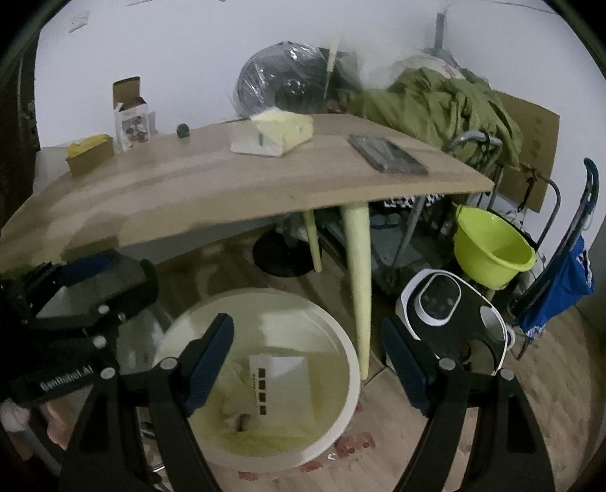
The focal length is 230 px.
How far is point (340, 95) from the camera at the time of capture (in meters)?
0.806

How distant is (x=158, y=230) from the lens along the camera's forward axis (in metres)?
0.189

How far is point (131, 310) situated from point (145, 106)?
643 millimetres

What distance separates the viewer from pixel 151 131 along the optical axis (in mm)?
695

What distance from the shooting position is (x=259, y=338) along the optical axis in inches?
13.61

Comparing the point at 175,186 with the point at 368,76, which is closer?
the point at 175,186

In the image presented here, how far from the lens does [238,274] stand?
1111mm

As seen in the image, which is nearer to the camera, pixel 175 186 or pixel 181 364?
pixel 181 364

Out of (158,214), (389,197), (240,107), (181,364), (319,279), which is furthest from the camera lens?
(319,279)

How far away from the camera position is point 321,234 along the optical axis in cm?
131.0

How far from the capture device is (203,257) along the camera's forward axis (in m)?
1.194

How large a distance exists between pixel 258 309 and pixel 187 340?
0.109m

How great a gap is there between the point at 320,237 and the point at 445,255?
709 mm

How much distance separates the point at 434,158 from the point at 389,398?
0.756m

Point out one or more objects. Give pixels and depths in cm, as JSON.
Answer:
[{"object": "tissue pack", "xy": [273, 134], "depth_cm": 28.7}, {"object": "trash", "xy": [281, 382], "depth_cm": 29.6}, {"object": "desk", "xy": [212, 189], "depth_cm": 23.2}]

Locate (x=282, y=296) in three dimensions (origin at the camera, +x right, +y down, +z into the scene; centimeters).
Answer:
(-3.1, 5.7, 30.1)

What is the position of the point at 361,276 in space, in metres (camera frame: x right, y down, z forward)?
(0.107, 0.045, 0.441)

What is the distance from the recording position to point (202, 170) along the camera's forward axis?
0.913 ft
